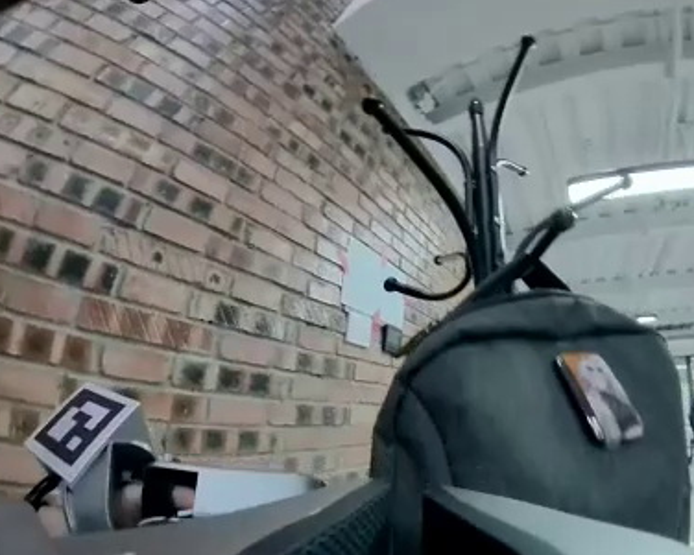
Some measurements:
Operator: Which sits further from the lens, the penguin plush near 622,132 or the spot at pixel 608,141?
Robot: Not in the image.
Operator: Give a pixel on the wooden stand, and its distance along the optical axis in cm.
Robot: Not found.
